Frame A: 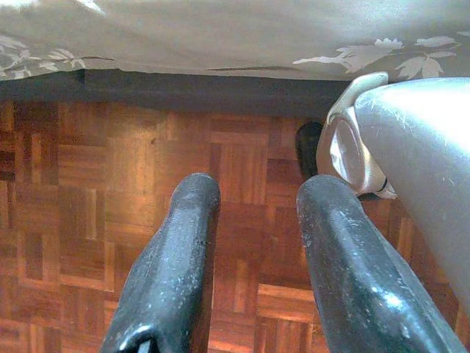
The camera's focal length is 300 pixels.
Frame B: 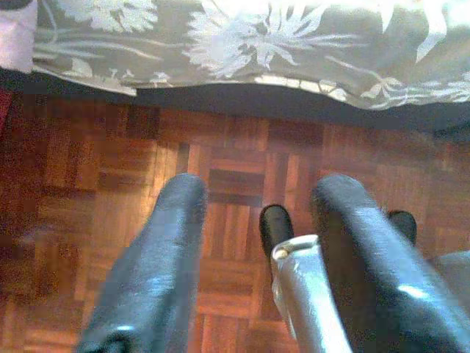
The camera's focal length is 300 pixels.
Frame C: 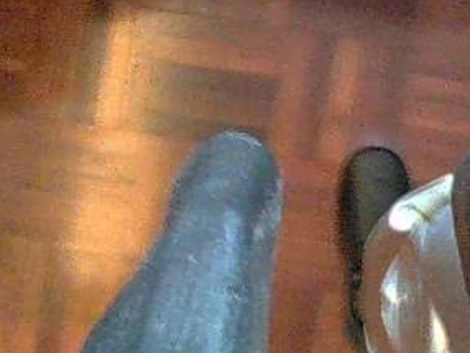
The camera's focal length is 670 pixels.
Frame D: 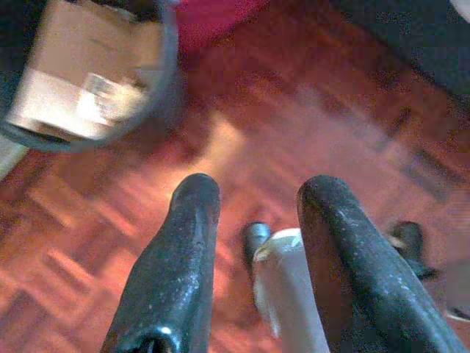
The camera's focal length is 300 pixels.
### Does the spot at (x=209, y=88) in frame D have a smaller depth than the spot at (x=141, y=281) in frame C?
no

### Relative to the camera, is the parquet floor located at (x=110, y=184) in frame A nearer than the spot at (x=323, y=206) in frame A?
no

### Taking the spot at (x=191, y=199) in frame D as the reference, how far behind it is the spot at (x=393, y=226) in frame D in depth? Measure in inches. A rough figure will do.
22in

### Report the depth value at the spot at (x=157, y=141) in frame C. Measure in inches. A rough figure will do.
27in

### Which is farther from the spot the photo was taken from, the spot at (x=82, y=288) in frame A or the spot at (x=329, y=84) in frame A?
the spot at (x=82, y=288) in frame A

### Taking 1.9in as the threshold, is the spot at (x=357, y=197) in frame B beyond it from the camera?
yes

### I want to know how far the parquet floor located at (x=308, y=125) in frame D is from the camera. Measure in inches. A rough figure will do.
25in

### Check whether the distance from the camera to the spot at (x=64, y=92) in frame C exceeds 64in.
no

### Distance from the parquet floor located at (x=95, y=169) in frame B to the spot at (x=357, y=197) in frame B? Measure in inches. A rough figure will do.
27in

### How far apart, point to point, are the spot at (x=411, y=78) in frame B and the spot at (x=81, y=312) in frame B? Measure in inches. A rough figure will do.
30in

